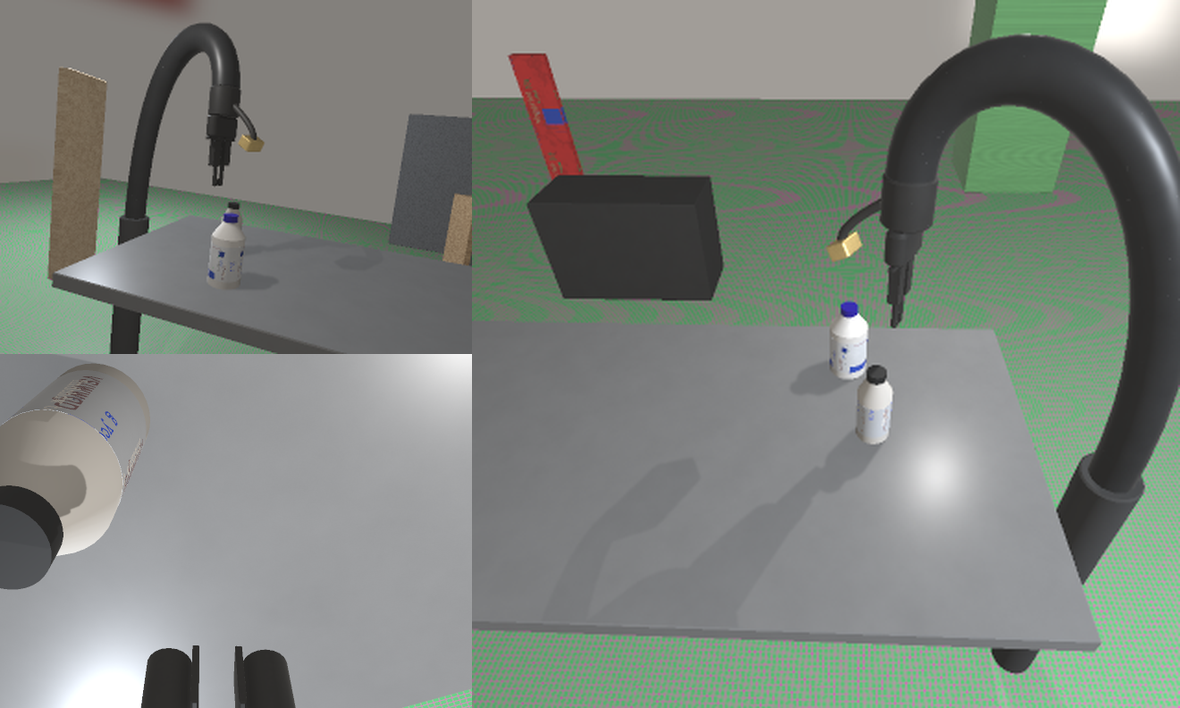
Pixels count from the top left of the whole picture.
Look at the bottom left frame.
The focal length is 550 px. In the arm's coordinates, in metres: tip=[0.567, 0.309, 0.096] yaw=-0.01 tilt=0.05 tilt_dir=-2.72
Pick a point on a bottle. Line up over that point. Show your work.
Bottle: pixel (52, 476)
Where the gripper would land: (226, 419)
Gap right in the picture ≈ -0.056 m
Gap up in the picture ≈ 0.014 m (as if seen from straight overhead; perspective puts the point's pixel below the landing spot)
Picture right, in the arm's axes = (cos(yaw), sin(yaw)) = (cos(-0.01), sin(-0.01)) = (1.000, -0.010)
Picture up, in the arm's axes = (-sin(yaw), cos(yaw)) = (0.010, 1.000)
Move = gap right × picture right + gap up × picture up = -0.056 × (1.000, -0.010) + 0.014 × (0.010, 1.000) = (-0.056, 0.015) m
New position = tip + move = (0.567, 0.309) + (-0.056, 0.015) = (0.511, 0.324) m
Distance to move = √((-0.056)² + 0.015²) = 0.058 m
Lined up already (within 0.02 m)? 0.058 ≥ 0.02, so no
